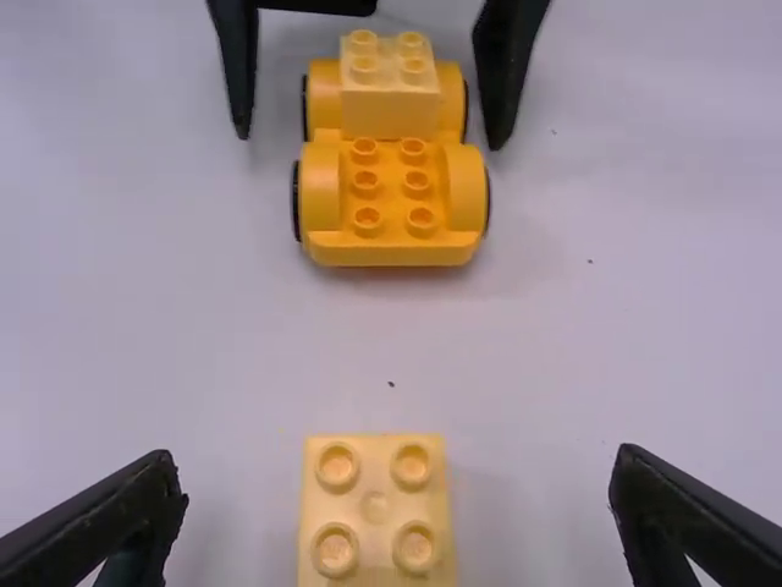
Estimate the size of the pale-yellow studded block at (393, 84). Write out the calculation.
Actual size ≈ 3.2 cm
Opposite edges: (341, 84), (439, 84)
Size in the image = 439 − 341 = 98 px
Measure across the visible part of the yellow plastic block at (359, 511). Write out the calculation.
Actual size ≈ 3.1 cm
Opposite edges: (301, 511), (449, 511)
Size in the image = 449 − 301 = 148 px
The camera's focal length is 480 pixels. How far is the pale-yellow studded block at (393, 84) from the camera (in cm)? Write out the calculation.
Depth = focal length × actual size ÷ size in the image = 480 × 3.2 ÷ 98 = 15.7 cm
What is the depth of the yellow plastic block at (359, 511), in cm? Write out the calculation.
Depth = focal length × actual size ÷ size in the image = 480 × 3.1 ÷ 148 = 10.1 cm
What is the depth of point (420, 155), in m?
0.16
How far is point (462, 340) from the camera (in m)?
0.15
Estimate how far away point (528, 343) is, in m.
0.15
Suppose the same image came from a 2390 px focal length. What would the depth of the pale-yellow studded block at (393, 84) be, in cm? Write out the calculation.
Depth = focal length × actual size ÷ size in the image = 2390 × 3.2 ÷ 98 = 78.0 cm
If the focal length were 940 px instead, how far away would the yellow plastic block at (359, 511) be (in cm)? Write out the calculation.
Depth = focal length × actual size ÷ size in the image = 940 × 3.1 ÷ 148 = 19.7 cm
